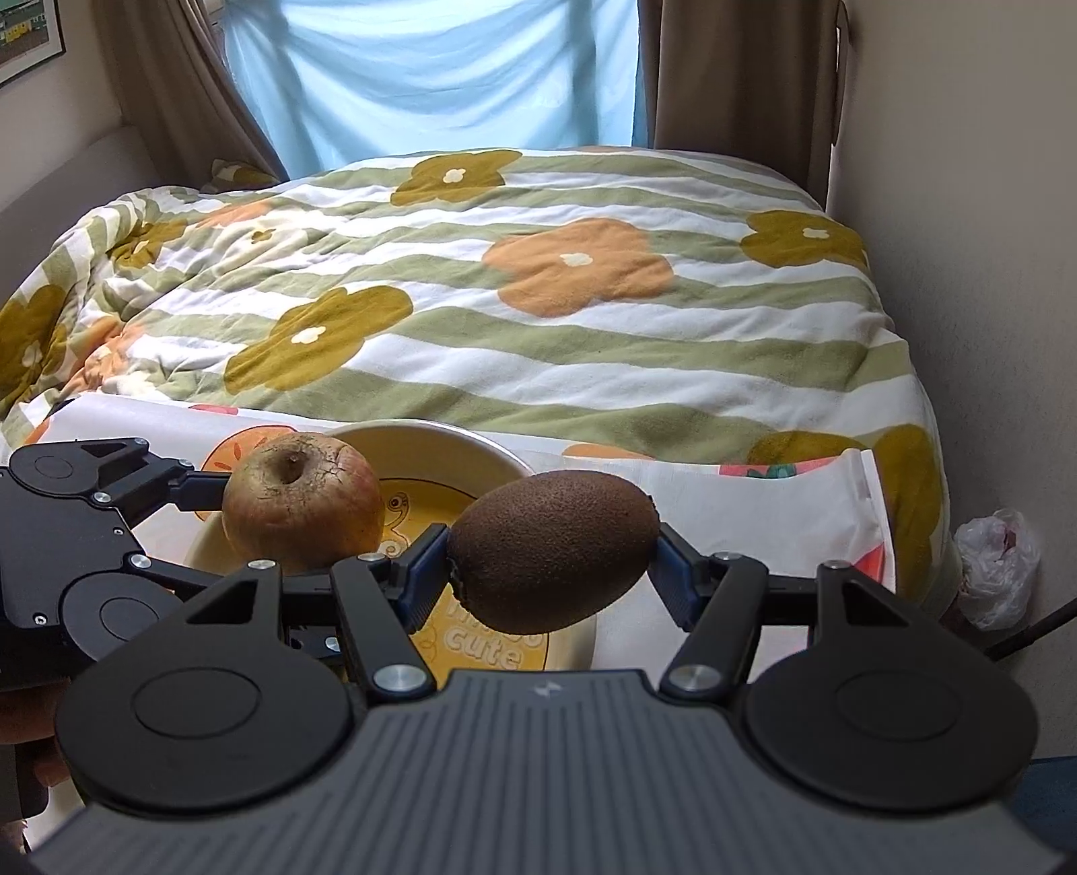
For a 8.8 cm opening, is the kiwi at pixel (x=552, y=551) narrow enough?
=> Yes.
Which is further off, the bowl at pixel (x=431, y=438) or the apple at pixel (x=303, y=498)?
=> bowl
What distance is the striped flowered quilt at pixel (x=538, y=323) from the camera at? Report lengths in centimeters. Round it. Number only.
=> 64
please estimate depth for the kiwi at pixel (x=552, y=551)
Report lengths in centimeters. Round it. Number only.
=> 12
